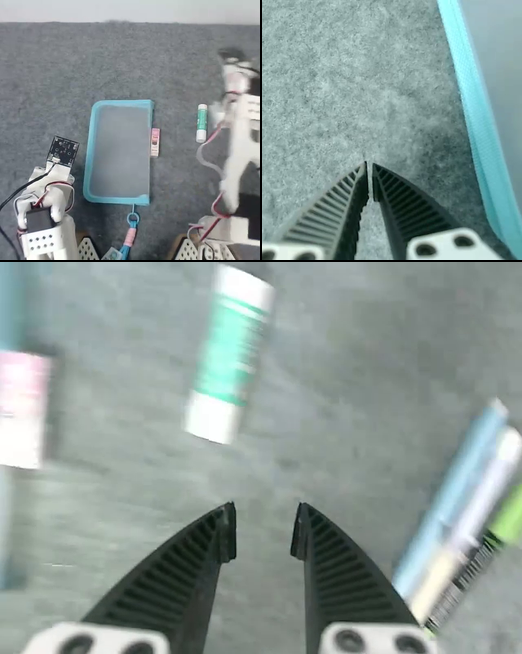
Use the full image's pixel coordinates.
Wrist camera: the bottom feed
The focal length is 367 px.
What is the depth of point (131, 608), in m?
0.085
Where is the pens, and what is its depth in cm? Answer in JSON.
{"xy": [466, 515], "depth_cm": 22.4}
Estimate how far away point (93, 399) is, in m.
0.202
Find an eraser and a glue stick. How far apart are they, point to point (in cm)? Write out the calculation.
Eraser: pixel (22, 408), depth ≈ 20.2 cm
Glue stick: pixel (226, 364), depth ≈ 19.8 cm
Offset in the image plane ≈ 11.5 cm
Depth offset = 20.2 − 19.8 = 0.4 cm
Distance = √(offset in the image plane² + depth offset²) = √(11.5² + 0.4²) = 11.5 cm
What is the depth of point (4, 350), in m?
0.195
